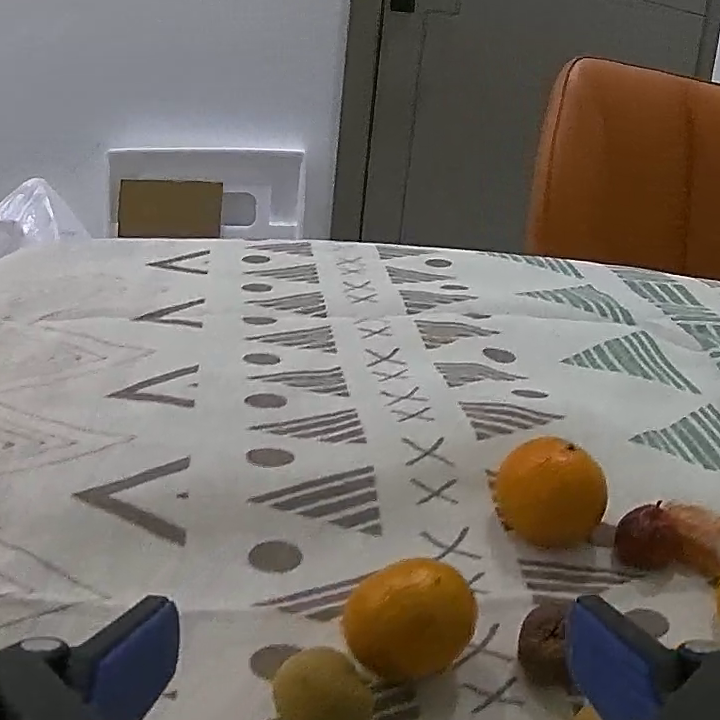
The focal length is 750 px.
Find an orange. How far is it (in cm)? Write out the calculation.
Pixel: (413, 613)
Endpoints: (345, 641), (474, 598)
Size in the image = √((474 − 345)² + (641 − 598)²) = 136 px
True size ≈ 3.9 cm
Depth = focal length × true size ÷ size in the image = 750 × 3.9 ÷ 136 = 21.5 cm
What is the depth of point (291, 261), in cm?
48.9
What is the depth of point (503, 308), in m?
0.448
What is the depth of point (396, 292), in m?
0.456
